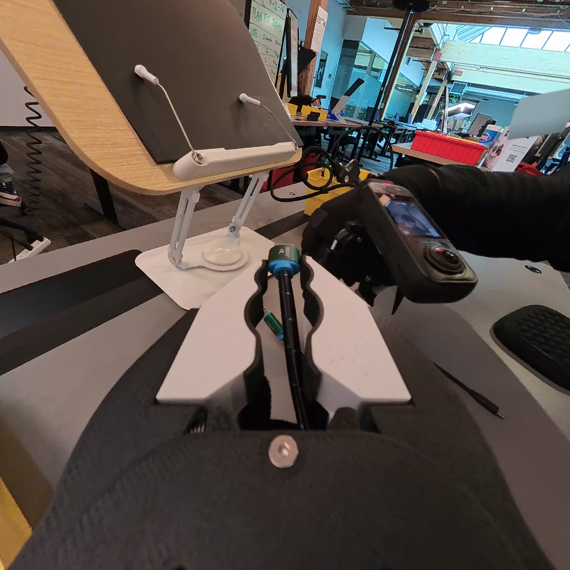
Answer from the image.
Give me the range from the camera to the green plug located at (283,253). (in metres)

around 0.138 metres

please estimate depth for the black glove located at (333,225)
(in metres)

around 0.243 metres

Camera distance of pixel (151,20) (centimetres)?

around 24.2 centimetres

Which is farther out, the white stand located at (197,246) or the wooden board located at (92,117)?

the white stand

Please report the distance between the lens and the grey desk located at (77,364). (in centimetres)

around 23.5 centimetres

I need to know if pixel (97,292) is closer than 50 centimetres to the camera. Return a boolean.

true

